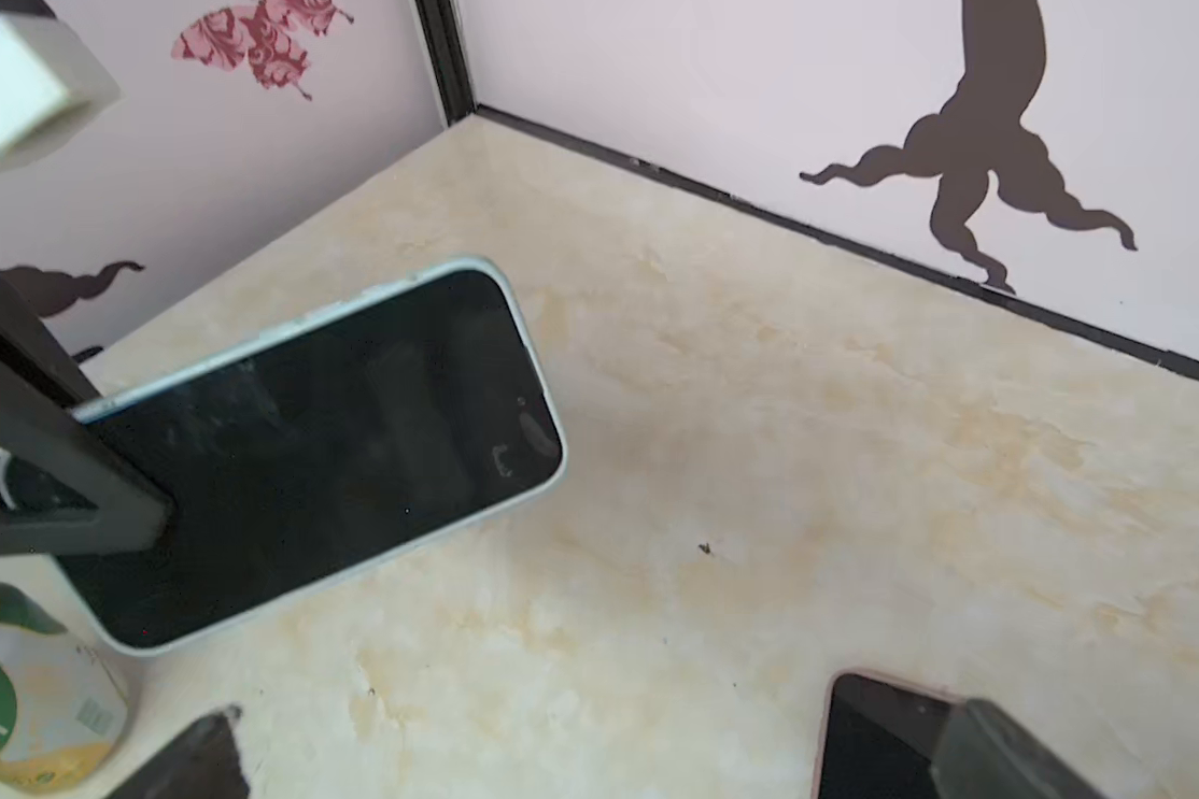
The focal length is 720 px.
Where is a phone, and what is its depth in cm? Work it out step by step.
Location: (366, 429)
Opposite edges: (249, 342), (345, 574)
Apparent size = √((345 − 249)² + (574 − 342)²) = 251 px
Actual size ≈ 7.3 cm
Distance = focal length × actual size / apparent size = 720 × 7.3 / 251 = 20.9 cm
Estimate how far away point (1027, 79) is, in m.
0.506
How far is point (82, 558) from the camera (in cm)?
20.7
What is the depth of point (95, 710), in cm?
38.5
